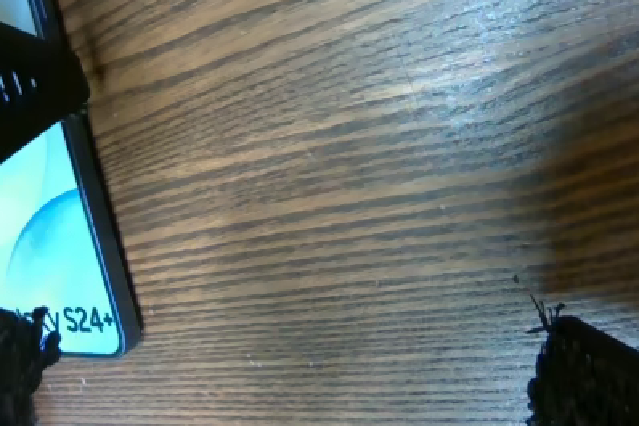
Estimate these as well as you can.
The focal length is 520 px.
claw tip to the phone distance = 12 cm
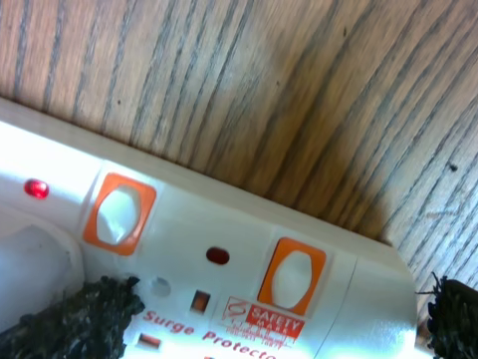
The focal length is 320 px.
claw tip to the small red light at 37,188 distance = 8 cm
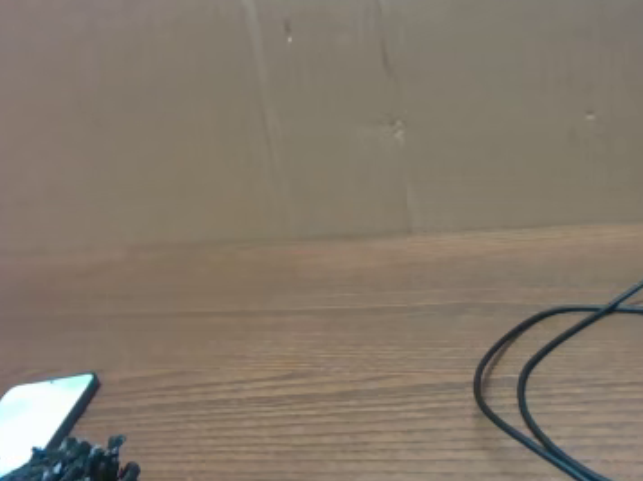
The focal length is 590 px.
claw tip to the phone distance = 43 cm
